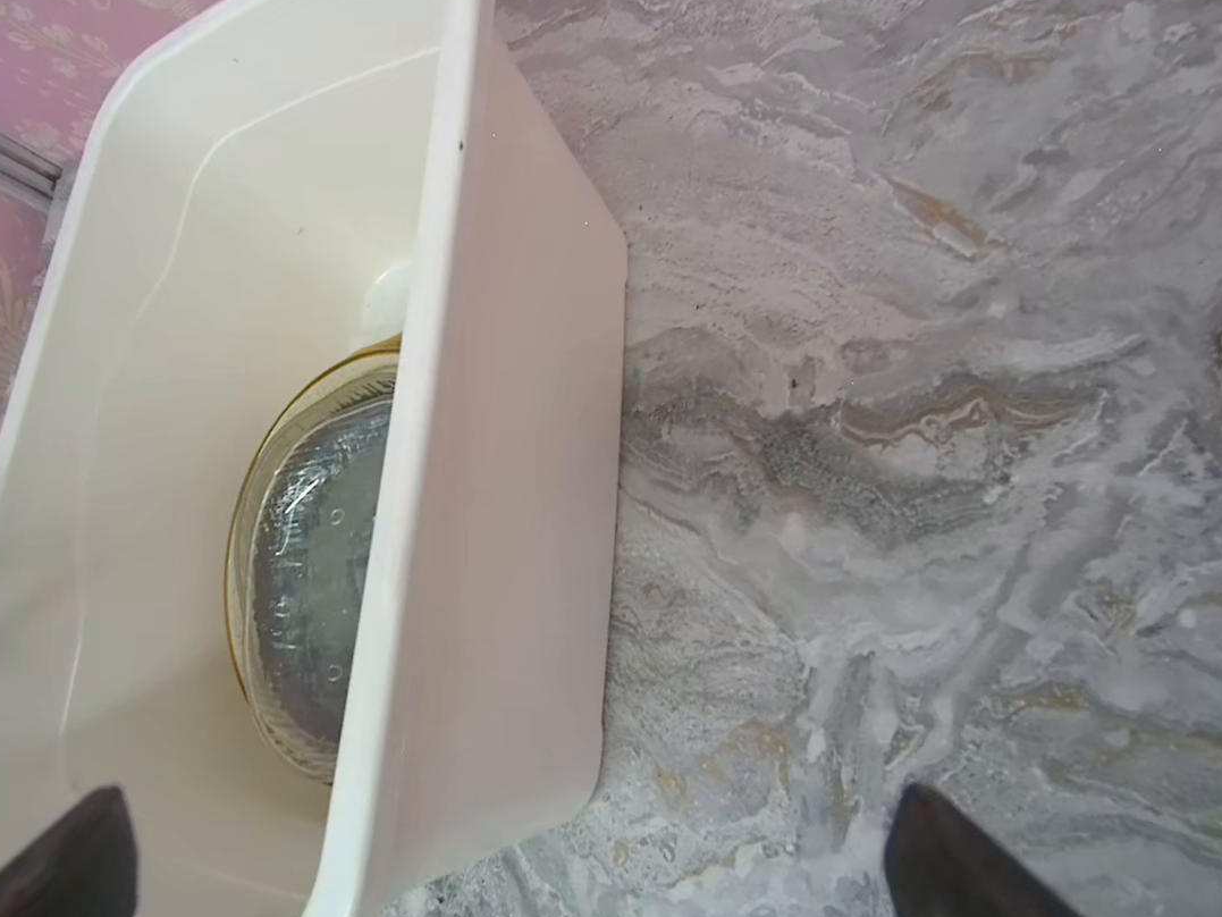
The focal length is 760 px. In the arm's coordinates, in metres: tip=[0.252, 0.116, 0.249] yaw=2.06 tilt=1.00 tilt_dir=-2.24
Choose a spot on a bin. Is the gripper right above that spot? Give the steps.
Bin: pixel (519, 437)
Going straight down, the gripper lands at: (848, 787)
Gap right in the image ≈ -0.076 m
Gap up in the image ≈ 0.107 m
Image right, in the arm's axes = (cos(yaw), sin(yaw)) = (cos(2.06), sin(2.06)) = (-0.470, 0.883)
Image up, in the arm's axes = (-sin(yaw), cos(yaw)) = (-0.883, -0.470)
Move = gap right × image right + gap up × image up = -0.076 × (-0.470, 0.883) + 0.107 × (-0.883, -0.470) = (-0.059, -0.117) m
Goal = tip + move = (0.252, 0.116) + (-0.059, -0.117) = (0.193, -0.001) m
Distance to move = √((-0.059)² + (-0.117)²) = 0.131 m
Lined up (within 0.02 m)? 0.131 ≥ 0.02, so no
